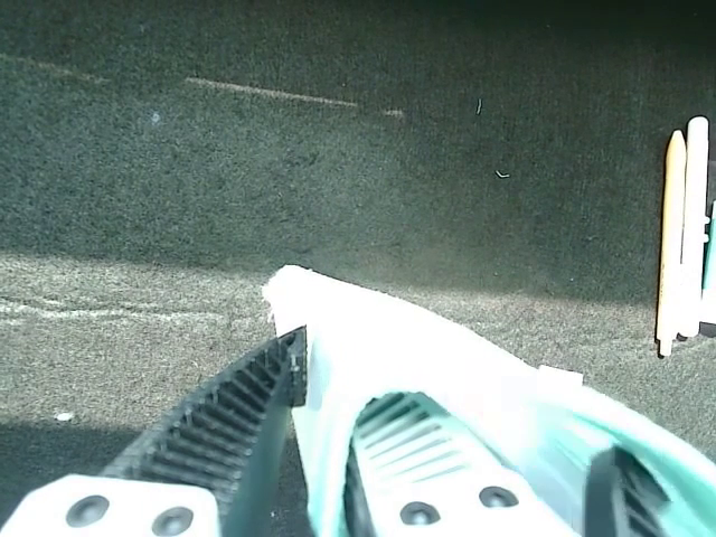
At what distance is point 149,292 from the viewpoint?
0.738ft

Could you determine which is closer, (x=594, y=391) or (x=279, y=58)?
(x=279, y=58)

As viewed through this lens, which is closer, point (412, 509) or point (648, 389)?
point (412, 509)

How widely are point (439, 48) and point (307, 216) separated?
0.093m

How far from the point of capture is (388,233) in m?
0.234

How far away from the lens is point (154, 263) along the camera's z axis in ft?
0.732

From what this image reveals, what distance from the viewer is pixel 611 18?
0.749 ft

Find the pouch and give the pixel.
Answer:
[424, 357]

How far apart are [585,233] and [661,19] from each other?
0.334ft

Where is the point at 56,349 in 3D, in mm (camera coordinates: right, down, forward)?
(-127, 39, 224)

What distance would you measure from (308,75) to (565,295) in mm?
161

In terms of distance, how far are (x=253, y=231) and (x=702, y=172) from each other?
0.217 metres

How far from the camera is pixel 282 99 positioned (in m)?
0.217

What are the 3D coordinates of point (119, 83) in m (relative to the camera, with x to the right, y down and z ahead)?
(-0.092, -0.073, 0.208)

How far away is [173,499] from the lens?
74mm

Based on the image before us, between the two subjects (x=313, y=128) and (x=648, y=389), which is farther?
(x=648, y=389)

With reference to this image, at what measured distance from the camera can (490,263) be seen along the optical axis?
0.797 ft

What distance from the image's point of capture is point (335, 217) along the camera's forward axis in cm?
23.0
